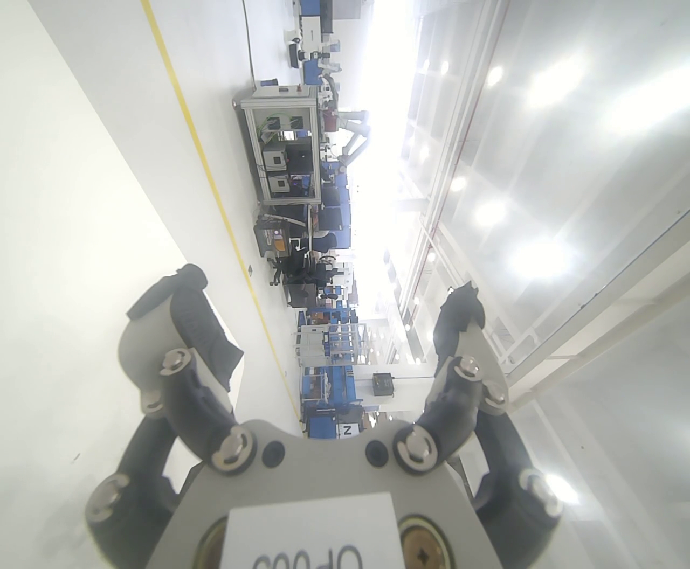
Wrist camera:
camera to pixel (495,82) distance pls
Answer in cm. Answer: 458 cm
How far away does pixel (284,88) sit from the point where this was shot in cm? Answer: 295 cm
From where this photo was taken, how far away is pixel (346,173) in cm? Answer: 384 cm
Need depth of pixel (419,325) from the camera. Answer in cm. Answer: 800 cm
